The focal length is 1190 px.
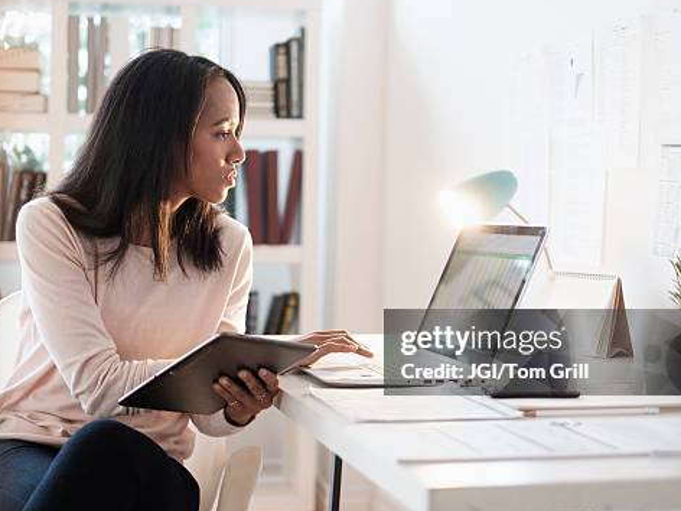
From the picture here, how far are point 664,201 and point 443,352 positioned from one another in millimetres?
456

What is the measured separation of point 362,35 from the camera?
3.57 metres

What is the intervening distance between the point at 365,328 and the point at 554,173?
1281 mm

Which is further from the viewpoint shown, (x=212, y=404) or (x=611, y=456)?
(x=212, y=404)

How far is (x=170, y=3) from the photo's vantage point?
3.33 metres

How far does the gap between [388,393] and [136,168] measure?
66 cm

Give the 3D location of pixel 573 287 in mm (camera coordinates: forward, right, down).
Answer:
(2062, 402, 56)

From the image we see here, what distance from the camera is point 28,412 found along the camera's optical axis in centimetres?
200

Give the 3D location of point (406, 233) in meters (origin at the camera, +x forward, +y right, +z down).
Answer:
(3.38, 0.19, -0.06)

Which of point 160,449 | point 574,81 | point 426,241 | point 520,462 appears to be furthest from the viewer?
point 426,241

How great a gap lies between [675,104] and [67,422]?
1150 mm

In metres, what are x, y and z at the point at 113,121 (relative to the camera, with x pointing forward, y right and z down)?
(2.10, -0.40, -0.24)

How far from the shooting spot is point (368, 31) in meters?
3.57

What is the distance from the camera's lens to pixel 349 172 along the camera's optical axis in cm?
357

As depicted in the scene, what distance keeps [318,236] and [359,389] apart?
1.97 meters

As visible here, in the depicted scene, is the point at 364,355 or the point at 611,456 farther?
the point at 364,355

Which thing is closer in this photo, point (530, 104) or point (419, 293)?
point (530, 104)

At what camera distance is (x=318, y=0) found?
134 inches

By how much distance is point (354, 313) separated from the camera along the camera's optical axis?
3.60m

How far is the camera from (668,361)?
1.76 m

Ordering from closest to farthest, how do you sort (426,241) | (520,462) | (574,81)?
(520,462) < (574,81) < (426,241)

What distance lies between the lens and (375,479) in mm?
1260

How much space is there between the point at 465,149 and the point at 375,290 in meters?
0.78
